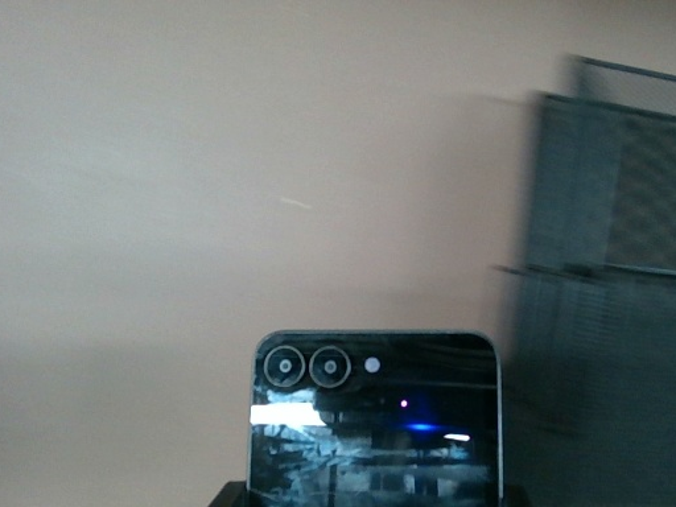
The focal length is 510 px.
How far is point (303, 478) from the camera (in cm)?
14.6
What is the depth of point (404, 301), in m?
0.39
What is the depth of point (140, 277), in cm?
35.9
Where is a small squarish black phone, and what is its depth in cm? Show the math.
Location: (375, 489)
Edge pixels: (248, 479), (501, 479)
Size in pixels = 501 - 248 = 253 px
True size ≈ 7.2 cm
Depth = focal length × true size / size in pixels = 510 × 7.2 / 253 = 14.5 cm
